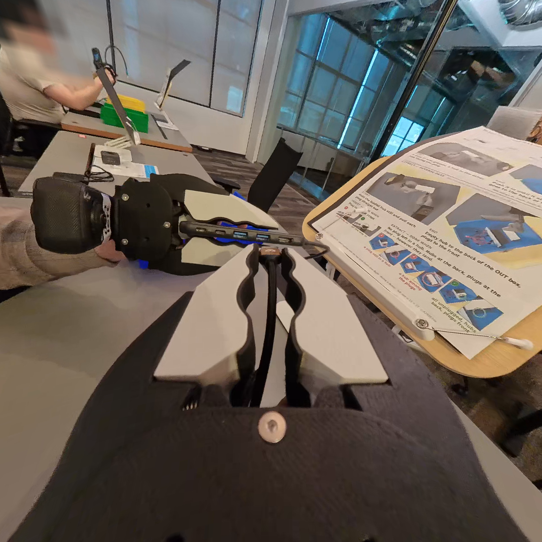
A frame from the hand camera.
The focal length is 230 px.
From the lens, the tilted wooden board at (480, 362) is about 24 centimetres away.
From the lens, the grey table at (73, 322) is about 33 centimetres away.
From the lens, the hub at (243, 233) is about 21 centimetres away.
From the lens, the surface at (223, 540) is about 4 centimetres away.
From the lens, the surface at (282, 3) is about 380 centimetres away.
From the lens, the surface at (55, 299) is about 35 centimetres away.
